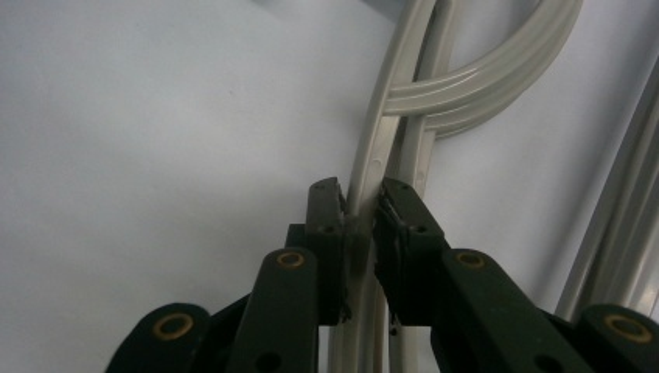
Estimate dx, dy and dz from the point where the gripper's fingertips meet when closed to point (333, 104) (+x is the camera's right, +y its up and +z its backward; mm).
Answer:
(-7, 38, -19)

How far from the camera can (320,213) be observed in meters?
0.08

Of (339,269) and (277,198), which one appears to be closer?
(339,269)

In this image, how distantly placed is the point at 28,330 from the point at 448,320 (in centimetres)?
14.0

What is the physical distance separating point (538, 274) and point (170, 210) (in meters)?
0.15

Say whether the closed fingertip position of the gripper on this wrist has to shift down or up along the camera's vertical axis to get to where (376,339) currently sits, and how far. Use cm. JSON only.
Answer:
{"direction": "down", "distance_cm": 3.6}

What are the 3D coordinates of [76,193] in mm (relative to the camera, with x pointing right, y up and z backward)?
(-90, -3, -120)

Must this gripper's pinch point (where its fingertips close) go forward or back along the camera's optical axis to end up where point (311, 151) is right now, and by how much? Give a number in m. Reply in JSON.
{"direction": "forward", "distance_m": 0.018}

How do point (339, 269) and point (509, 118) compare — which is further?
point (509, 118)

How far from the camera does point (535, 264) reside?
5.50 inches

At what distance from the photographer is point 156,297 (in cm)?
12.2

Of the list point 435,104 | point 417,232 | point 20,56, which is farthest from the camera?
point 20,56

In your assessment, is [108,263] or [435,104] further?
[108,263]

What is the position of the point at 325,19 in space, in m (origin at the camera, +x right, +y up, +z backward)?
(-0.001, 0.065, -0.132)

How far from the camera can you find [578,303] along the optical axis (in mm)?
114

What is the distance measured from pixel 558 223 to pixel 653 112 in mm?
55

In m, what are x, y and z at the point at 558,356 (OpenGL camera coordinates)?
(0.031, -0.023, -0.045)

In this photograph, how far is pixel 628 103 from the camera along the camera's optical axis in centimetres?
14.6

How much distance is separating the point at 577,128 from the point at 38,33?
0.21 metres

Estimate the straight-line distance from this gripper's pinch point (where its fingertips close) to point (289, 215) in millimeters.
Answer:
29

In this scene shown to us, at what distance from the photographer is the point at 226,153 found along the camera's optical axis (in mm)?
126

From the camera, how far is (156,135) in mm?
124

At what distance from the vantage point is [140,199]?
122 mm

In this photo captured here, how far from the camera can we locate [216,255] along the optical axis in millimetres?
125

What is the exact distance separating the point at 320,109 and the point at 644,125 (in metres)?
0.13

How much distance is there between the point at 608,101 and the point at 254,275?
166 millimetres

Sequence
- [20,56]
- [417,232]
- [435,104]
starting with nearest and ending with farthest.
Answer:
[417,232] → [435,104] → [20,56]
